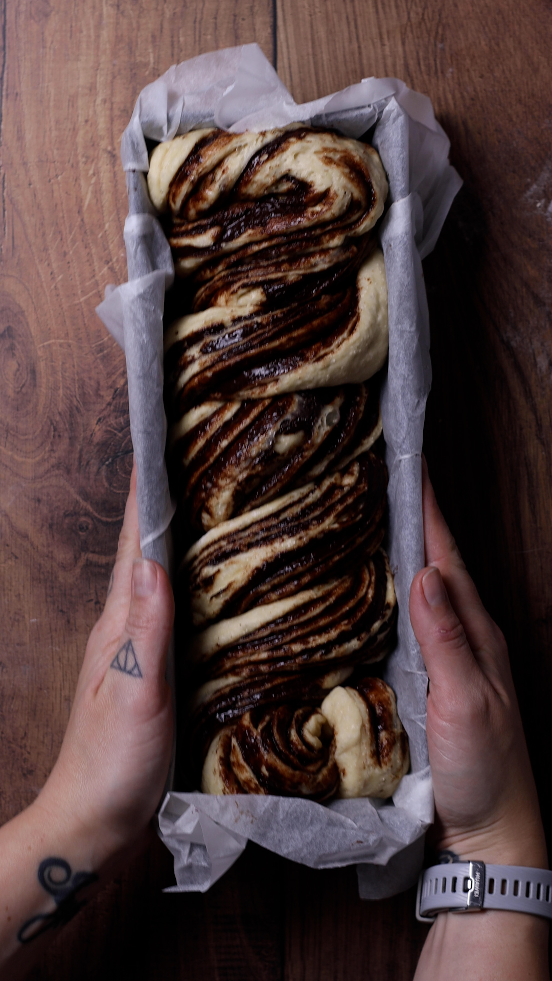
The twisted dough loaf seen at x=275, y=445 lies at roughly 39.8 centimeters from the camera.
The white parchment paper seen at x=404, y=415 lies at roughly 41.1 centimeters from the camera.
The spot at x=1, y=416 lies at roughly 47.4 centimeters from the camera.
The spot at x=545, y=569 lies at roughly 46.9 centimeters from the camera.
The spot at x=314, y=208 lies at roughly 39.5 centimeters from the camera.
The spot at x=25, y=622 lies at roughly 46.6 centimeters from the camera.
